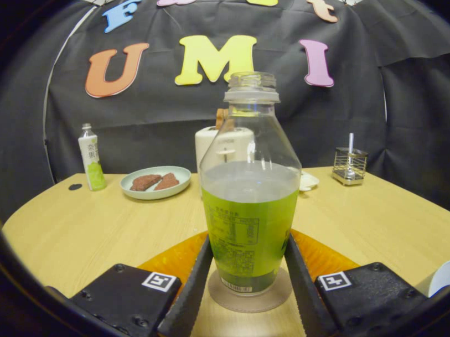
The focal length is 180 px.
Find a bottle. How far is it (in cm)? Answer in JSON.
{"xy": [249, 180], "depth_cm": 8.8}
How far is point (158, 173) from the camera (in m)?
0.491
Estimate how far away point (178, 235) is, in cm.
23.9
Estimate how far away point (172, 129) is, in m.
0.575
